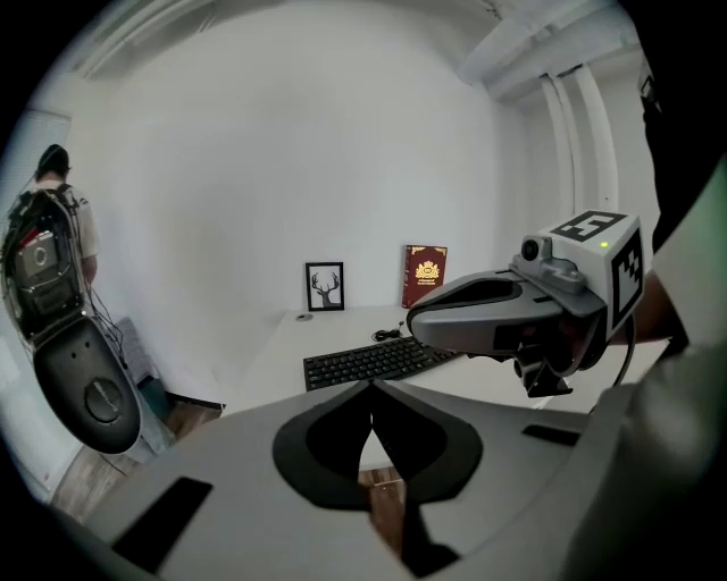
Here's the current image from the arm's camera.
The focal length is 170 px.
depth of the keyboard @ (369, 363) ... 0.389 metres.
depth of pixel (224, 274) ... 0.636 metres.
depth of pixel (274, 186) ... 0.571 metres.
